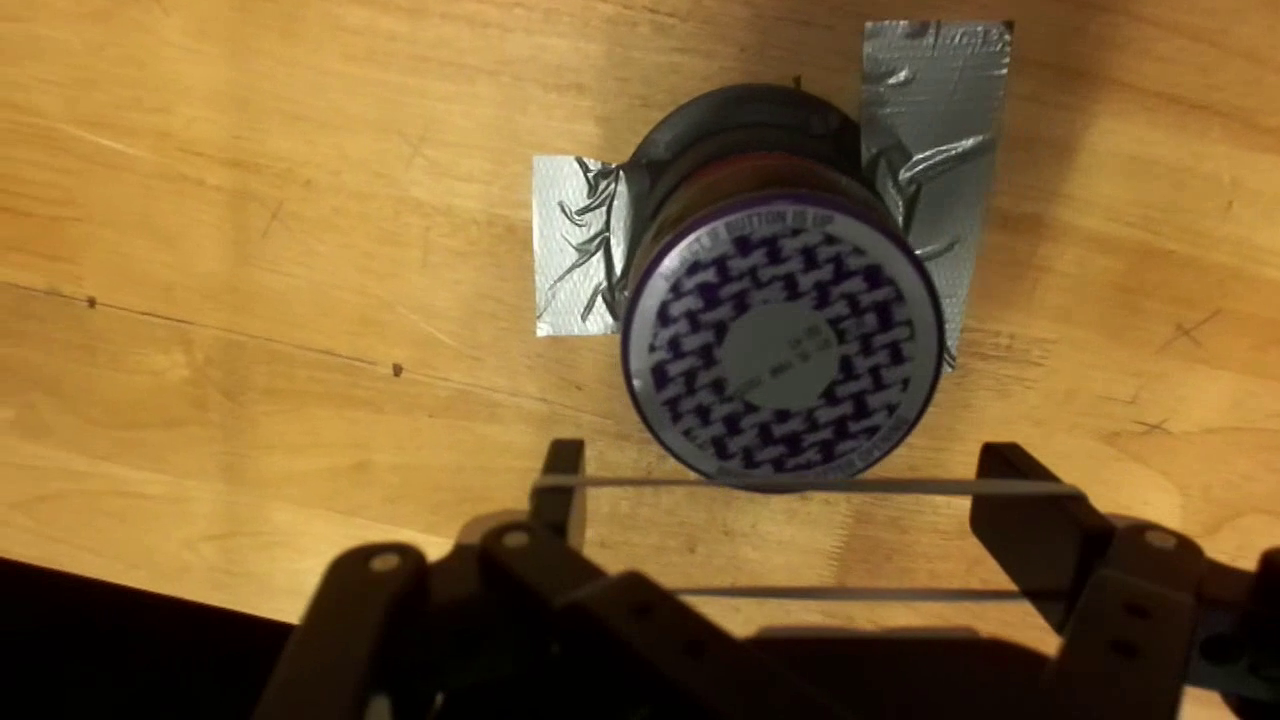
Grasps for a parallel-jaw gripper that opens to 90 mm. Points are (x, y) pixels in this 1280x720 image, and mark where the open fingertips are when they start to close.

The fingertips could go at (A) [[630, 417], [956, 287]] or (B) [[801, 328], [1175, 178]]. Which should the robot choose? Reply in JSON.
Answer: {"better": "A", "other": "finger_hits_object"}

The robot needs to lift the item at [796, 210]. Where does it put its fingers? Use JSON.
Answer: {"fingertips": [[593, 353], [958, 271]]}

